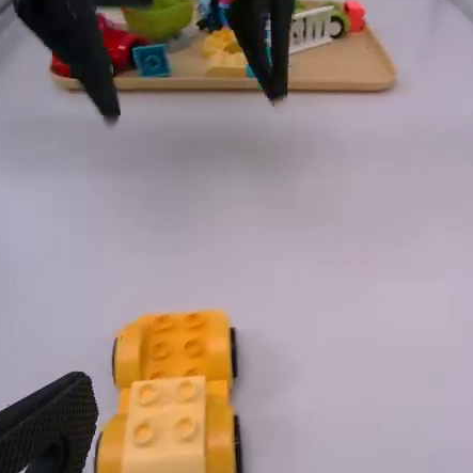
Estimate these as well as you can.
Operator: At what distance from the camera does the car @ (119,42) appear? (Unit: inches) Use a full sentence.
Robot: The range from the camera to the car @ (119,42) is 17.5 inches.
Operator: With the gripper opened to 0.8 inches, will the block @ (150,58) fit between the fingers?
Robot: nope
